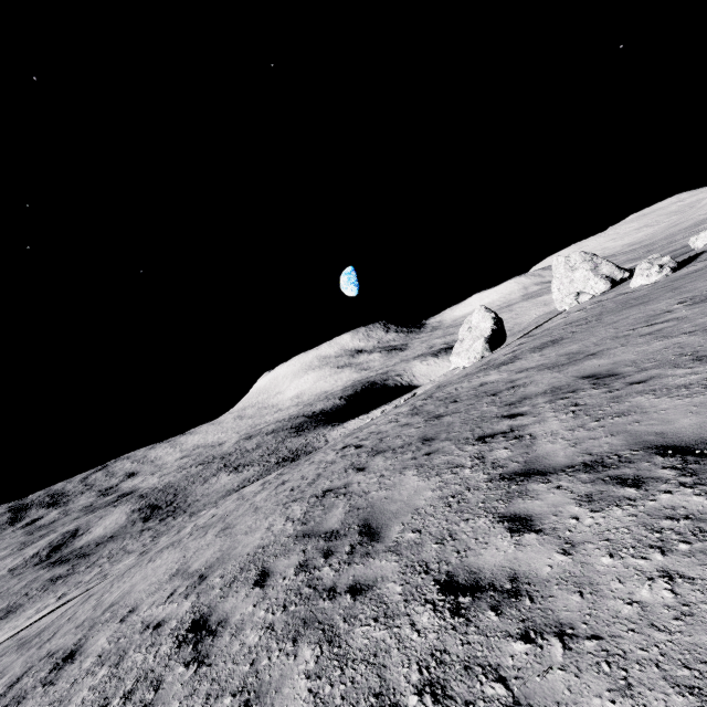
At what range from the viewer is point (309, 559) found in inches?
220

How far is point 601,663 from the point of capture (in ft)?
7.36

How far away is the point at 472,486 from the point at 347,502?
3.01 metres

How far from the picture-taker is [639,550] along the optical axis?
114 inches

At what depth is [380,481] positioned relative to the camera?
769 centimetres

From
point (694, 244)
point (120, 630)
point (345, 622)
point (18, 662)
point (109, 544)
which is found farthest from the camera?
point (109, 544)

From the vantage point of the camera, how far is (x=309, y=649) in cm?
361

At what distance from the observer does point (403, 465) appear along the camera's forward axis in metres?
7.95

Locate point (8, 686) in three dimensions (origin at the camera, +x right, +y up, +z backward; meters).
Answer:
(-6.94, -6.70, -7.11)

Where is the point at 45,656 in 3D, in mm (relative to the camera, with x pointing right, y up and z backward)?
(-6759, -6661, -7766)

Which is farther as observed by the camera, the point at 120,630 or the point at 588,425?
the point at 120,630

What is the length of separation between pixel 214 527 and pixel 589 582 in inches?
474

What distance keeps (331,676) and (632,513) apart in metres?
3.14

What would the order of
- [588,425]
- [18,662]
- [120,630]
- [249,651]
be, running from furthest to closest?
[18,662]
[120,630]
[588,425]
[249,651]

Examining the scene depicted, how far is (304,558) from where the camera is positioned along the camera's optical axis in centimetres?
572

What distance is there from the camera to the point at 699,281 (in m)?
12.5

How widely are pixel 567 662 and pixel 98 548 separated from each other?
77.7 meters

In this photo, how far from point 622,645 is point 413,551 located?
2.43m

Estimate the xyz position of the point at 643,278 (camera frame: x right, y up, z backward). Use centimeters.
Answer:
(1605, 413, -1956)

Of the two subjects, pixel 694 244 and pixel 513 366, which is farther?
pixel 694 244

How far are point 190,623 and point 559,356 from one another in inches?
474

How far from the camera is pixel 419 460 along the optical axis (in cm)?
780
